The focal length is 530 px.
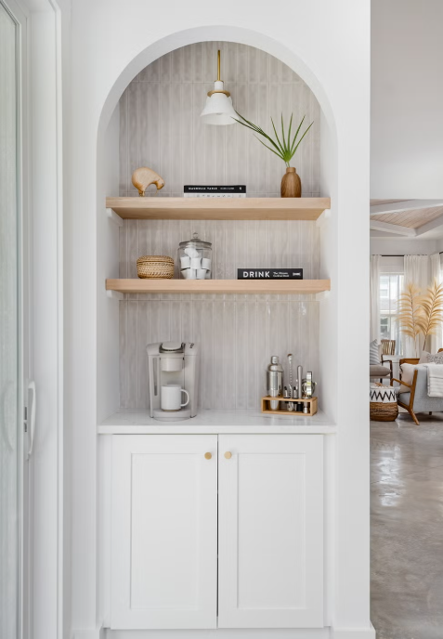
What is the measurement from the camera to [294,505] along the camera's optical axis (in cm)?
216

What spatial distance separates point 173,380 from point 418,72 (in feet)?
9.85

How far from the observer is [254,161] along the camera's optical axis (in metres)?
2.63

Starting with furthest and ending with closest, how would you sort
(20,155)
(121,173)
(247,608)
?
(121,173) → (247,608) → (20,155)

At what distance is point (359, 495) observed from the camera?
213cm

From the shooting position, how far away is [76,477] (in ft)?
6.95

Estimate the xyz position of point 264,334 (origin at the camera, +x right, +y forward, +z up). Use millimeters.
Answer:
(212, 2629, -76)

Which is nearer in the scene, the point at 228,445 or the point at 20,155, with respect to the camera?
the point at 20,155

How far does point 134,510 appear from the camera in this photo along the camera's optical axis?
84.7 inches

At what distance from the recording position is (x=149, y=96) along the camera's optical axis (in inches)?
103

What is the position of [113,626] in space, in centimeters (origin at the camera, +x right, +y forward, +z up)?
(-44, 215, -124)

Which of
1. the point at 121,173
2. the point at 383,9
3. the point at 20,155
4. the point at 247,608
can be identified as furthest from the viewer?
the point at 383,9

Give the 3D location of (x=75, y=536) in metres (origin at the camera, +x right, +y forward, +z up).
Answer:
(-0.58, 2.12, -0.87)

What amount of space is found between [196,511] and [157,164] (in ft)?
5.32

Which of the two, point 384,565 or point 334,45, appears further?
point 384,565

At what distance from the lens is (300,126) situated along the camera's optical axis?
8.33 ft

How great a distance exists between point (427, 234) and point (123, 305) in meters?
8.52

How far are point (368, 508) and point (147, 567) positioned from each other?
925 mm

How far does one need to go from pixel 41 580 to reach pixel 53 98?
1793 millimetres

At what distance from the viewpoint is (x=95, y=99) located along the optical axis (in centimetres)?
212

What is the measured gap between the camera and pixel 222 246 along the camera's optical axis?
8.61ft

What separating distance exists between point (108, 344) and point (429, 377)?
559 cm

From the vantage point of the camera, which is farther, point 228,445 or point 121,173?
point 121,173
